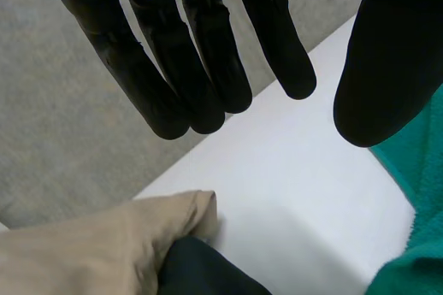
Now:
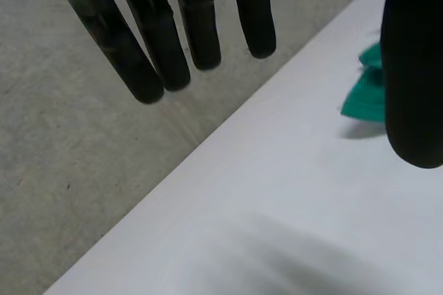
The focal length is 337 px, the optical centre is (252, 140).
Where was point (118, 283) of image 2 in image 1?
[213, 176]
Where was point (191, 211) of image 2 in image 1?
[272, 128]
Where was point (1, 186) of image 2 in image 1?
[122, 97]
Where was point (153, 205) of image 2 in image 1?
[237, 124]
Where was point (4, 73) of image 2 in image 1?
[127, 3]
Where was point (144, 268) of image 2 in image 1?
[234, 166]
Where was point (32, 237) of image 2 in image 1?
[142, 140]
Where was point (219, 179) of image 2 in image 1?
[297, 105]
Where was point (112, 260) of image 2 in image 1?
[205, 162]
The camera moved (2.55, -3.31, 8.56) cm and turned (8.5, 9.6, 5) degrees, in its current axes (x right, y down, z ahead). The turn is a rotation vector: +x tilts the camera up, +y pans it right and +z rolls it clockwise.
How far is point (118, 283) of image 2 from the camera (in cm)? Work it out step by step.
Match in image 1: (213, 176)
Lens distortion: small
Corrected for the turn = (213, 176) rotated by (-8.5, -9.6, -5) degrees = (158, 236)
Shift in y = 236 - 283 = -47 px
Pixels from centre = 236 - 140 = 96 px
Depth = (focal length · move down - pixels from centre · move ahead) / shift = (337 · (-3.31) - 96 · 8.56) / (-47) = (-1115.47 - 821.76) / (-47) = -1937.23 / (-47) = 41.2 cm
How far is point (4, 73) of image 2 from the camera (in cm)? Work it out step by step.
Match in image 1: (127, 3)
Lens distortion: small
Corrected for the turn = (127, 3) rotated by (-8.5, -9.6, -5) degrees = (56, 64)
Shift in x = 56 - 4 = 52 px
Pixels from centre = 56 - 252 = -196 px
Depth = (focal length · move right - pixels from centre · move ahead) / shift = (337 · 2.55 - (-196) · 8.56) / 52 = (859.35 - (-1677.76)) / 52 = 2537.11 / 52 = 48.8 cm
